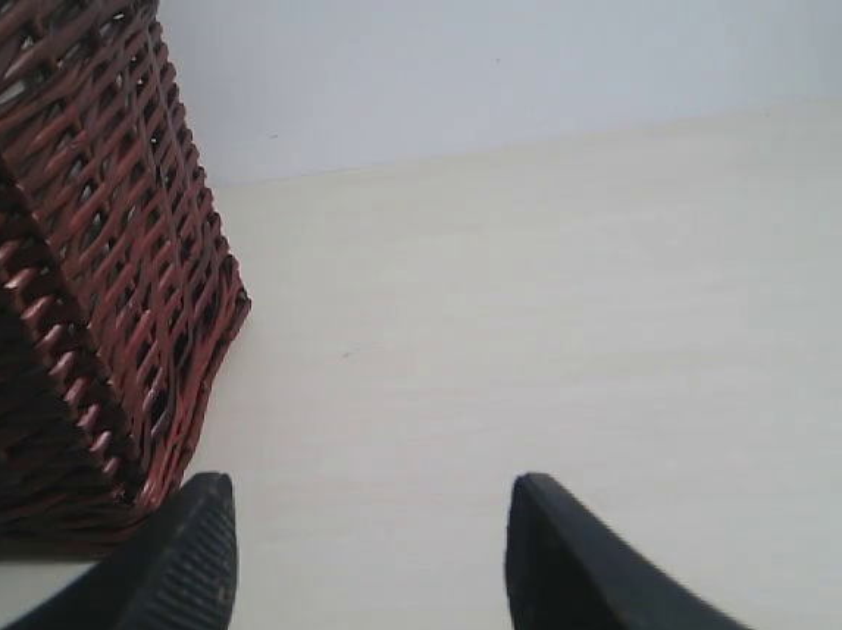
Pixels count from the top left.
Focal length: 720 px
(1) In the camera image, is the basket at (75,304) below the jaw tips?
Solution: no
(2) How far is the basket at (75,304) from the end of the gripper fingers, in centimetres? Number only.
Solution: 22.3
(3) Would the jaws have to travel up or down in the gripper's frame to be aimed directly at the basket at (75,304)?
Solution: down
